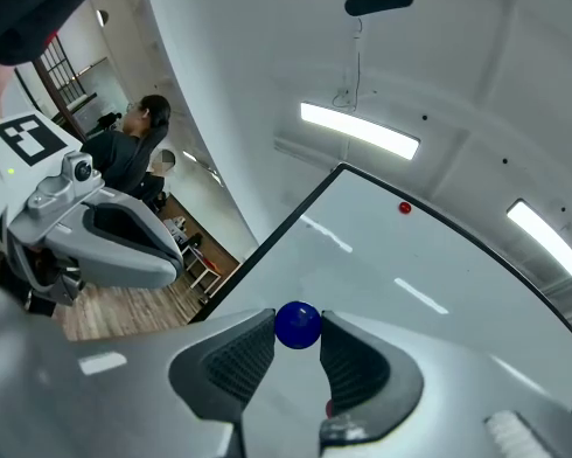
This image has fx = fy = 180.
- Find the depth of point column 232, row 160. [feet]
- 10.2 ft.
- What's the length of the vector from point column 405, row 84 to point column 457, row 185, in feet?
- 4.7 ft.
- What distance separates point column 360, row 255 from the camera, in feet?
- 1.1 ft.
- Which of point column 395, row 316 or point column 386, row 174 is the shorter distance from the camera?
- Point column 395, row 316.
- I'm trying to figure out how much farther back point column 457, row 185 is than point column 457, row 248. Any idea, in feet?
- 4.6 ft.
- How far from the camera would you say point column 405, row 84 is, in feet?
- 4.5 ft.
